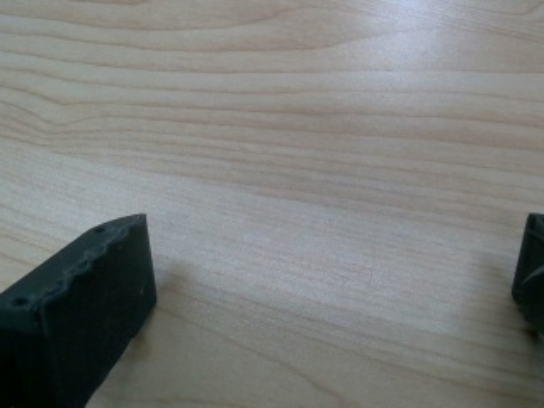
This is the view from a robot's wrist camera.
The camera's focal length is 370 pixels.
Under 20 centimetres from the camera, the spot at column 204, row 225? yes
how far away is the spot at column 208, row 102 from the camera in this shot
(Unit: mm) It's 147 millimetres away.
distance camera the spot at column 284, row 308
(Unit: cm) 11.5 centimetres, roughly.
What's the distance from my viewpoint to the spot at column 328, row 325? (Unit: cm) 11.1 centimetres.
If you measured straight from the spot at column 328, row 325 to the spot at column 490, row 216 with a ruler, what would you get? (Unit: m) I get 0.064 metres.
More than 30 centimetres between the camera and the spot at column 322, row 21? no
